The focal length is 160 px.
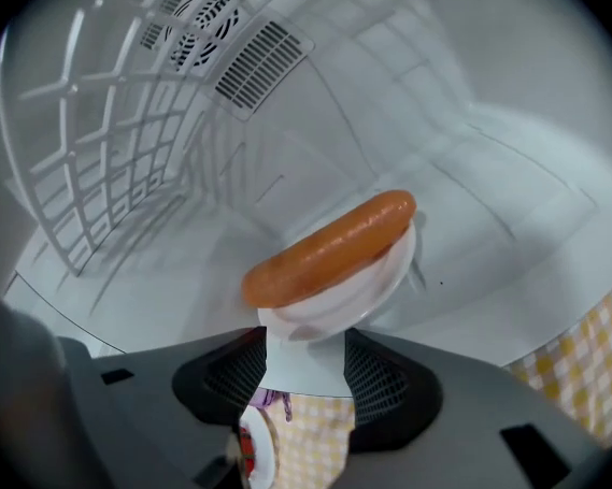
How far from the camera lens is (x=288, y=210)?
0.702ft

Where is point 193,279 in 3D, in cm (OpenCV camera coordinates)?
(-12.2, 3.7, 15.2)

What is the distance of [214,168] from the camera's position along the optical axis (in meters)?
0.177

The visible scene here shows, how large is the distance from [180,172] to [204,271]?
5.41 inches

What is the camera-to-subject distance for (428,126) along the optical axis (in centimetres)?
12.1

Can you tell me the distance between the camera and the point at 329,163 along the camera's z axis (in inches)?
6.72

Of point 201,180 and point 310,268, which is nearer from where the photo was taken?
point 310,268

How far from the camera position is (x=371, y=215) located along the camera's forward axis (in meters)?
0.110

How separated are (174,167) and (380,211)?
247 mm

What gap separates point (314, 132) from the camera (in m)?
0.150

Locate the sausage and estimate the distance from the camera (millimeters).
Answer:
[332, 245], 118 millimeters

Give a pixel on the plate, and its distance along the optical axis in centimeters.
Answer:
[339, 290], 13.0 centimeters

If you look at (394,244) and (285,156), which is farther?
(285,156)

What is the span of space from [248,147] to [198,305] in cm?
18.0

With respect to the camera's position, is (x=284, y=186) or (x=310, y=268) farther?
(x=284, y=186)

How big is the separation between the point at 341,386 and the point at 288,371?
0.190 ft

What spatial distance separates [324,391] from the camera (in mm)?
91

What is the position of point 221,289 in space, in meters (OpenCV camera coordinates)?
(-0.098, 0.051, 0.170)

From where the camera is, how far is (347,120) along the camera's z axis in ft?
0.452
